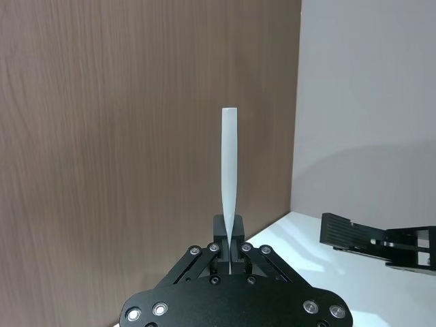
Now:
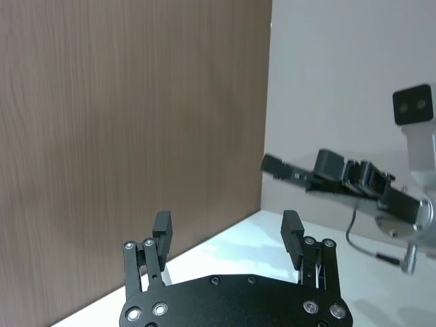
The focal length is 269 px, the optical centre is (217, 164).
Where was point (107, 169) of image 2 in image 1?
[125, 173]
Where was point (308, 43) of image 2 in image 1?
[347, 23]
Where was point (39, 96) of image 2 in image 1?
[43, 88]
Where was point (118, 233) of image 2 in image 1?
[140, 246]
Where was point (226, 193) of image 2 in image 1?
[255, 195]
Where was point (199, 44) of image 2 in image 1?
[226, 26]
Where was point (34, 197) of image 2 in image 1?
[40, 210]
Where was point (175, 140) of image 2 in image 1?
[201, 137]
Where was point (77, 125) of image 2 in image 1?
[89, 122]
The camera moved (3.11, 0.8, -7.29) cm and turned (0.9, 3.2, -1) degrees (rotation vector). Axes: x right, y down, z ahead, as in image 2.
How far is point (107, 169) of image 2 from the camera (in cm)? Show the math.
Match in image 1: (125, 173)
Lens distortion: small
Without the rotation = (125, 173) rotated by (-0.9, -3.2, 1) degrees = (108, 176)
Shift in y = 176 - 169 = 7 px, too small to triangulate
Estimated depth ~ 44.5 cm
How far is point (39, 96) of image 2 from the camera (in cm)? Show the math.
Match in image 1: (43, 88)
Lens distortion: small
Without the rotation = (43, 88) rotated by (-0.9, -3.2, 1) degrees = (23, 86)
Shift in x = 23 - 39 = -16 px
Pixels from centre = 23 - 217 = -194 px
Depth = (focal length * move right - pixels from centre * move ahead) / shift = (269 * 3.11 - (-194) * (-7.29)) / (-16) = (836.59 - 1414.26) / (-16) = -577.67 / (-16) = 36.1 cm
